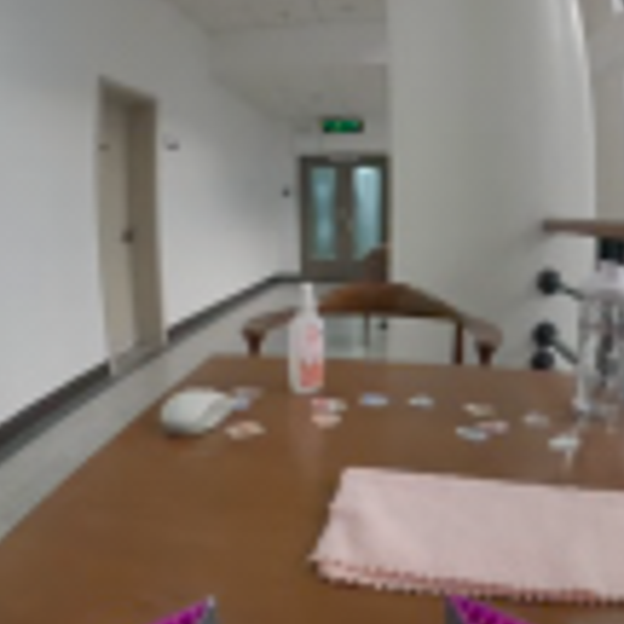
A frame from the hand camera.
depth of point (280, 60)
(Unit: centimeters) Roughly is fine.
about 503 centimeters
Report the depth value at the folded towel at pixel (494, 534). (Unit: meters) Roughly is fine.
about 0.35 meters
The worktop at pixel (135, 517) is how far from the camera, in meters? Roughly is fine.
about 0.39 meters
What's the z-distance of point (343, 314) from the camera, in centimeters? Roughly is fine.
about 147 centimeters
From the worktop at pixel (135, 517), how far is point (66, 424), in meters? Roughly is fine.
about 2.46 meters
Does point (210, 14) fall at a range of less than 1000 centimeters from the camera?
yes
